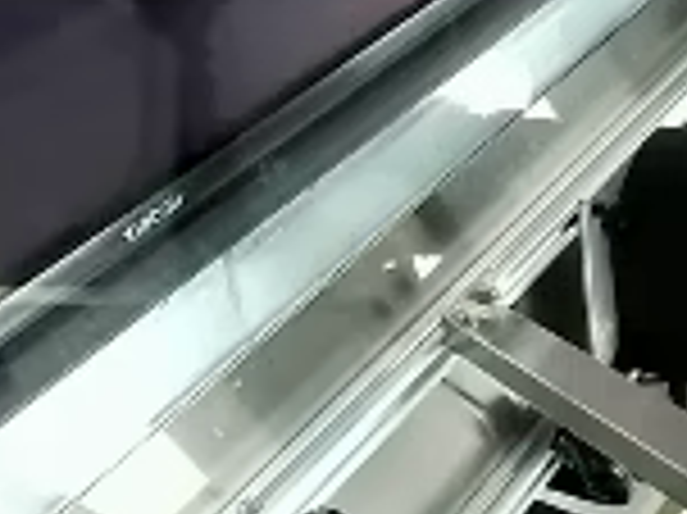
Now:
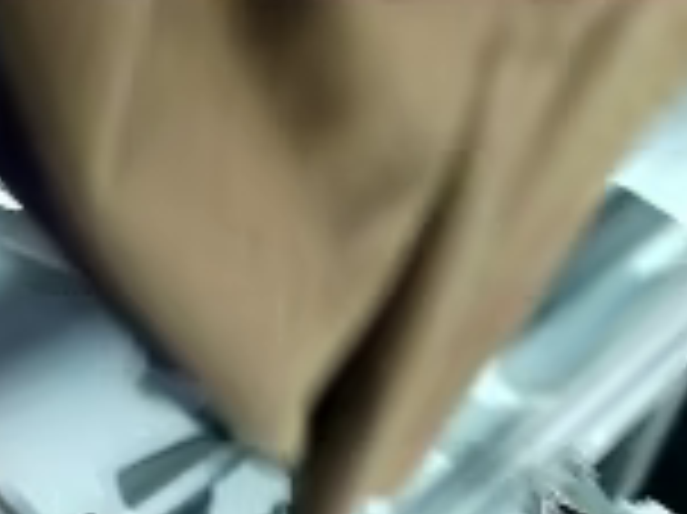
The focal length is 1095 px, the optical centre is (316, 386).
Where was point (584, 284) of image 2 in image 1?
[407, 112]
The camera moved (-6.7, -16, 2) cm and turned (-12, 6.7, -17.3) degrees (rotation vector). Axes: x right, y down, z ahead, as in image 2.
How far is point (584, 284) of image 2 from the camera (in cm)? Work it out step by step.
Match in image 1: (407, 112)
Lens distortion: small
Corrected for the turn = (407, 112) rotated by (12, -6.7, 17.3) degrees = (401, -119)
Shift in y = -119 - 284 = -403 px
Pixels from centre = -119 - 386 = -505 px
Depth = (focal length * move down - pixels from centre * move ahead) / shift = (1095 * (-16) - (-505) * 2) / (-403) = (-17520 - (-1010)) / (-403) = -16510 / (-403) = 41.0 cm
